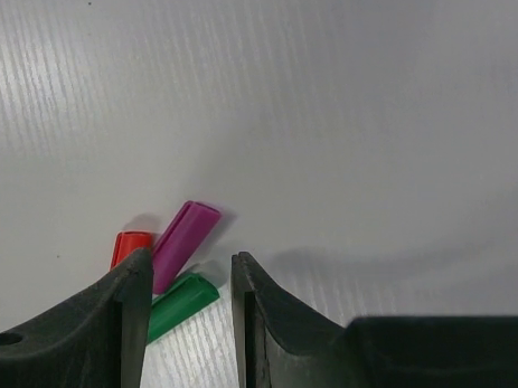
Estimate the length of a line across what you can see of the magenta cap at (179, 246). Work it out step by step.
Actual span ≈ 1.3 cm
Endpoints: (164, 234), (190, 255)
Span in the image = √((190 - 164)² + (255 - 234)²) = 33 px
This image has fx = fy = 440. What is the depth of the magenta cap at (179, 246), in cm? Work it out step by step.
Distance from the camera = focal length × actual span / span in the image = 440 × 1.3 / 33 = 17.3 cm
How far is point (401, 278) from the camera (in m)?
0.17
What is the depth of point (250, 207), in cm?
17.1
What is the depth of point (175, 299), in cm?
17.4
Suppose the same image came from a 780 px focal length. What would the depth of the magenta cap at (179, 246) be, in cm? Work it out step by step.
Distance from the camera = focal length × actual span / span in the image = 780 × 1.3 / 33 = 30.7 cm
